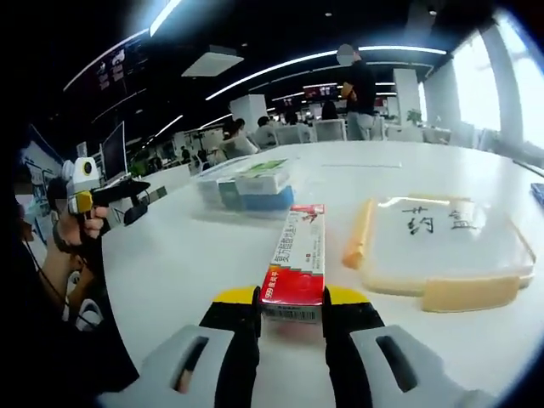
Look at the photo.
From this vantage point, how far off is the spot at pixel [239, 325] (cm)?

6.5

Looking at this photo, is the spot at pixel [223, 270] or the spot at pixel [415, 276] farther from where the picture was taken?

spot at pixel [223, 270]

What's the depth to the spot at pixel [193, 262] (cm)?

20.2

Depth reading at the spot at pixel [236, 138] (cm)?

166.9

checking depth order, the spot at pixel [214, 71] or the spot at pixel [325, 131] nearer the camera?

spot at pixel [325, 131]

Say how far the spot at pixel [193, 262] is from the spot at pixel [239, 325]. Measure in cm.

17.2

